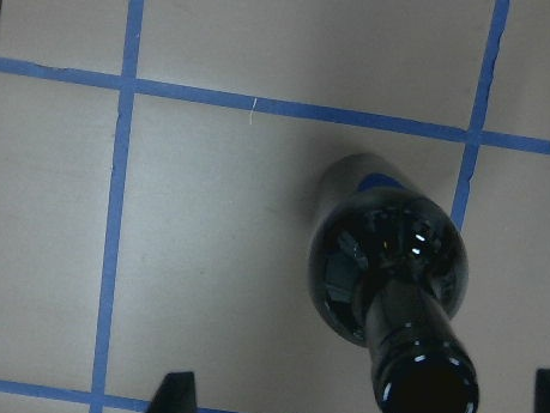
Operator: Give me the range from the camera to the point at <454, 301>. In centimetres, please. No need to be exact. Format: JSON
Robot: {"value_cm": 24}
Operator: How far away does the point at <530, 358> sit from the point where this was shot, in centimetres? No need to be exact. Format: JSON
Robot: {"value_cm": 41}
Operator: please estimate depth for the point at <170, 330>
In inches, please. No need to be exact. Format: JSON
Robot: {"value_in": 17}
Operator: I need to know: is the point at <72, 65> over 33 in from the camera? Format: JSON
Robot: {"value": false}
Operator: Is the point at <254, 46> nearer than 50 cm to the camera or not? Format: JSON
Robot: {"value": true}
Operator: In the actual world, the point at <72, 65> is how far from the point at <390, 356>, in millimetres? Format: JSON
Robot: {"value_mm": 316}
